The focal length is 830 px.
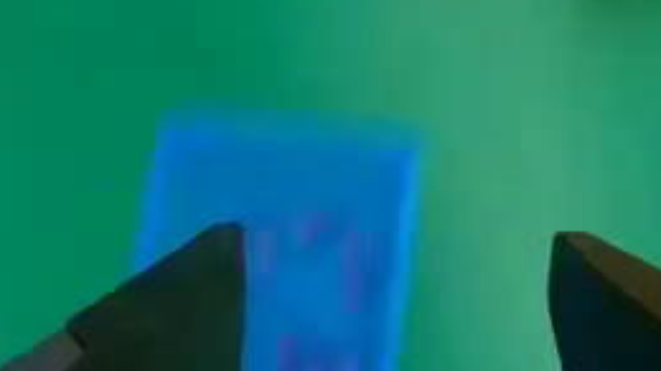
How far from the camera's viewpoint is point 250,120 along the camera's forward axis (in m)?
0.41

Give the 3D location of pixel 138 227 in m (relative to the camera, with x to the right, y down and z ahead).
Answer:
(-0.094, 0.020, 0.407)

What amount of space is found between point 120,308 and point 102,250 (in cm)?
33.8

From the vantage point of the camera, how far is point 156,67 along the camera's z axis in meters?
0.42

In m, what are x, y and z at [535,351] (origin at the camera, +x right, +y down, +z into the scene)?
(0.092, 0.075, 0.381)

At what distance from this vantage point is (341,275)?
0.39 m

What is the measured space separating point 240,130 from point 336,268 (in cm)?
8.1

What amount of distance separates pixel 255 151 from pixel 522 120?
0.13 metres

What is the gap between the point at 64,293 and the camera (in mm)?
404

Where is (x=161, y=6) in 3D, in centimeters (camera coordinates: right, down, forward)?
(-8.8, -9.4, 42.6)

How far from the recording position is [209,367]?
8.7 cm

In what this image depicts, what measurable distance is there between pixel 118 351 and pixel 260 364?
0.32 meters

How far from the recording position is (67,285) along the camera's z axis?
0.41 meters

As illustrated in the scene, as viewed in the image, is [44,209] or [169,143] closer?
[169,143]

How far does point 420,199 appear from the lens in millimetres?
398

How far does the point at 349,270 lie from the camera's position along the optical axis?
390 mm

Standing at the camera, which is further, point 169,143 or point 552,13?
point 552,13

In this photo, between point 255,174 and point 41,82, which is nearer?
point 255,174

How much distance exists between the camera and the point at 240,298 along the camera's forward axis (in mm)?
98

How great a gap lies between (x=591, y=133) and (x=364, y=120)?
4.30 inches

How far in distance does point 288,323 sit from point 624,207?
0.17m
